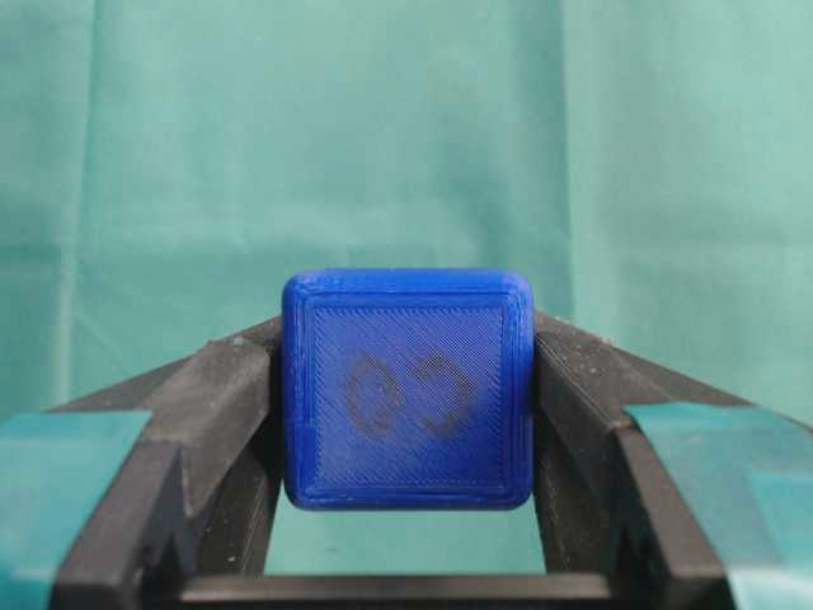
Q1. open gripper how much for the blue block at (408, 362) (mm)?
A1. 41 millimeters.

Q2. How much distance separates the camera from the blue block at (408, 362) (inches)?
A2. 5.4 inches.

